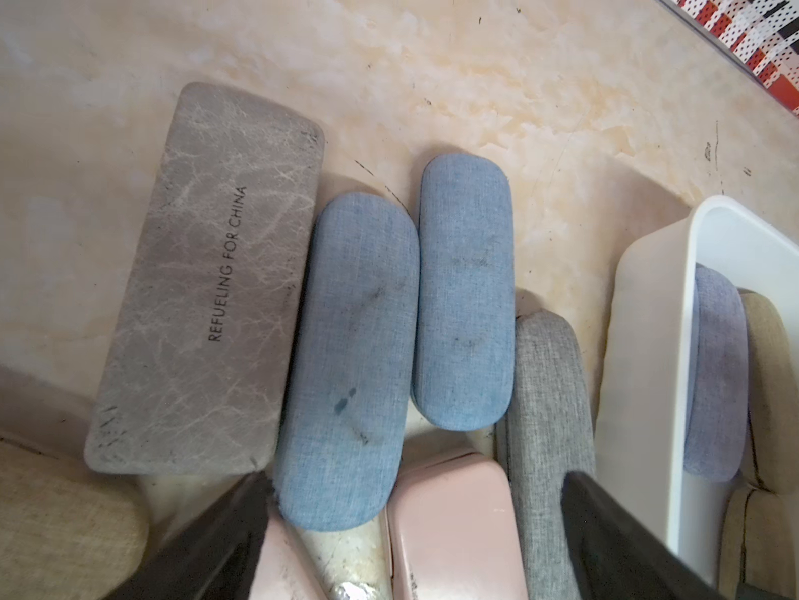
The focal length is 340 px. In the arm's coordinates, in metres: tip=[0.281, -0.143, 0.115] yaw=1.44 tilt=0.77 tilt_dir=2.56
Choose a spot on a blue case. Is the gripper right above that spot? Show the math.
Blue case: pixel (353, 361)
Going straight down, the gripper lands at: (352, 447)
Offset right in the picture ≈ -0.002 m
Offset up in the picture ≈ 0.036 m
Picture right, in the arm's axes = (cos(yaw), sin(yaw)) = (cos(1.44), sin(1.44)) = (0.130, 0.991)
Picture up, in the arm's axes = (-sin(yaw), cos(yaw)) = (-0.991, 0.130)
Move = offset right × picture right + offset up × picture up = -0.002 × (0.130, 0.991) + 0.036 × (-0.991, 0.130) = (-0.036, 0.003) m
Target = tip + move = (0.281, -0.143) + (-0.036, 0.003) = (0.245, -0.140) m
Length of the move = √((-0.036)² + 0.003²) = 0.036 m
Lined up (within 0.02 m)? 0.036 ≥ 0.02, so no
